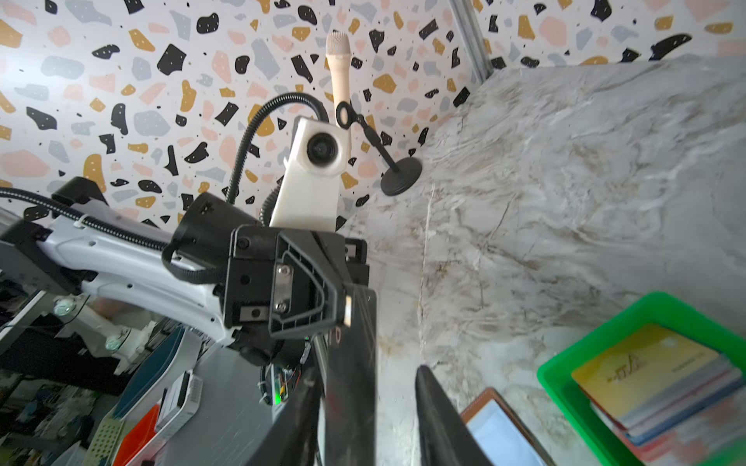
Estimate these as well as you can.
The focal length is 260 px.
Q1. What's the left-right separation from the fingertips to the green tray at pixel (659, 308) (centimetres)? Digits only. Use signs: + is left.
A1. -25.6

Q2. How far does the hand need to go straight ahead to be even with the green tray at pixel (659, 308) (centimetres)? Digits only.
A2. 11.8

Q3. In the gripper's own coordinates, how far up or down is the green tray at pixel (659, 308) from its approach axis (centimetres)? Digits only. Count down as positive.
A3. 7.2

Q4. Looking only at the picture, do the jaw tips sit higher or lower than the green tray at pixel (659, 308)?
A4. lower

